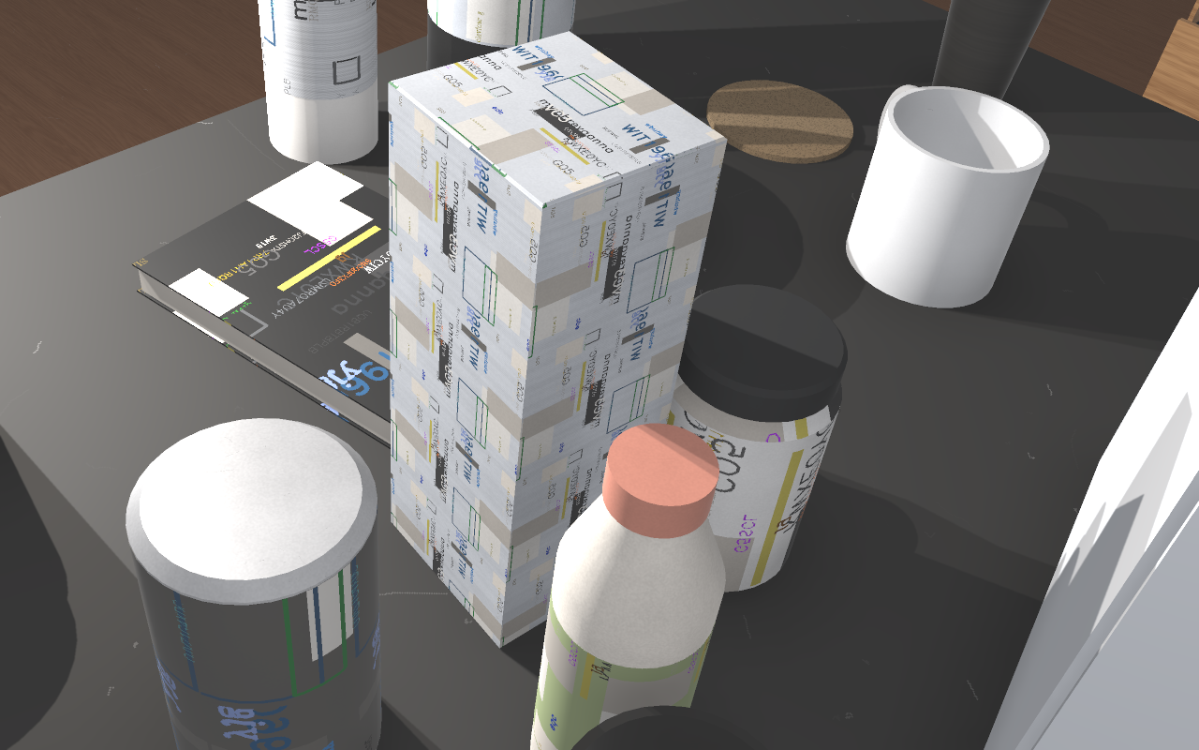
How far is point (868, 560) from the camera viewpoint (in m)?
0.493

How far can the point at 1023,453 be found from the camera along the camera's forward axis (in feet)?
1.806

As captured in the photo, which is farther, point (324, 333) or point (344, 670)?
point (324, 333)

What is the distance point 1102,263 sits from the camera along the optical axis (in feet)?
2.205

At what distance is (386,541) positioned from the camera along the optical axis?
472 millimetres

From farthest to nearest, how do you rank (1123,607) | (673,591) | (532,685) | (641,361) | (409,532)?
(409,532)
(532,685)
(641,361)
(673,591)
(1123,607)

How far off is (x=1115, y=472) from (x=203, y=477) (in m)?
0.326

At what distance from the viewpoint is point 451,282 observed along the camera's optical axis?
363 millimetres

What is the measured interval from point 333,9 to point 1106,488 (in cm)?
42.1

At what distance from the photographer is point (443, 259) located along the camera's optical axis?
1.186 feet

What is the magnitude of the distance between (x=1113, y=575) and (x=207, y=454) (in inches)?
9.76

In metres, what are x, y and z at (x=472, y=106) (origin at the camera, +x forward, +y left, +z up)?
(0.341, 0.036, 0.076)

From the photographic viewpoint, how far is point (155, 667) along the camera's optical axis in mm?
419

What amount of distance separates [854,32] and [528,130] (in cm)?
58.3

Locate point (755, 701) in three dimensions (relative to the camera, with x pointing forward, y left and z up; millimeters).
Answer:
(437, -57, -119)

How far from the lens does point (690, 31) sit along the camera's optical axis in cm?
82.5

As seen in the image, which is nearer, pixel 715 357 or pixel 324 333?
pixel 715 357
